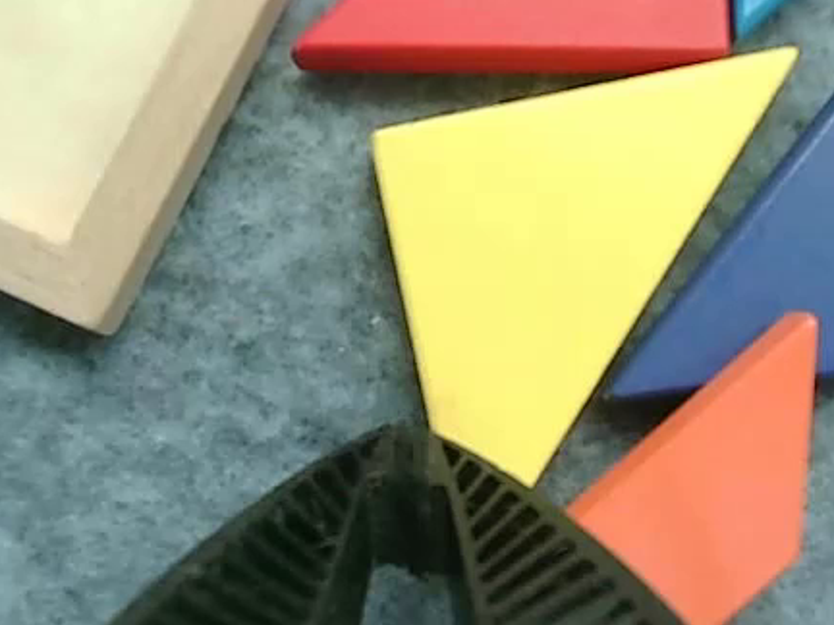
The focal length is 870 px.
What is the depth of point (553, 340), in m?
0.129
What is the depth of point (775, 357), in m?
0.123
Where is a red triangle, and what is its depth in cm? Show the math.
Location: (699, 508)
Edges: (683, 407), (802, 539)
Apparent size = sqrt((802 - 683)^2 + (539 - 407)^2) = 178 px
Real size ≈ 2.6 cm
Distance from the camera = focal length * real size / apparent size = 870 * 2.6 / 178 = 12.7 cm
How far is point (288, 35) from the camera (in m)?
0.141
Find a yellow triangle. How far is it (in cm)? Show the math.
Location: (541, 217)
Edges: (422, 122), (665, 271)
Apparent size = sqrt((665 - 422)^2 + (271 - 122)^2) = 285 px
Real size ≈ 4.3 cm
Distance from the camera = focal length * real size / apparent size = 870 * 4.3 / 285 = 13.1 cm
